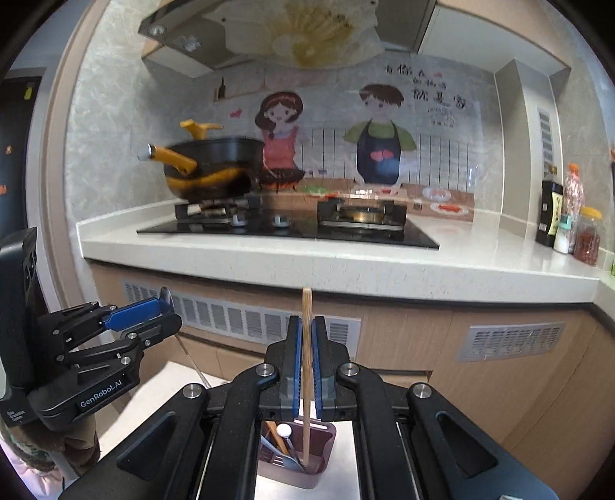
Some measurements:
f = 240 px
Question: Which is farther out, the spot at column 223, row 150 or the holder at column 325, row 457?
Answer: spot at column 223, row 150

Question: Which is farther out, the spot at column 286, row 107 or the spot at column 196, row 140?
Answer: spot at column 286, row 107

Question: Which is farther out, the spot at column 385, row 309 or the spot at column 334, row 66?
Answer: spot at column 334, row 66

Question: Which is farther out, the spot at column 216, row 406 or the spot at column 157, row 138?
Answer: spot at column 157, row 138

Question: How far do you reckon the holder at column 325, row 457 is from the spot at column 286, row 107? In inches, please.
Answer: 40.4

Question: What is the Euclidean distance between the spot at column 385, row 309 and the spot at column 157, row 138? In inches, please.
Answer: 39.3

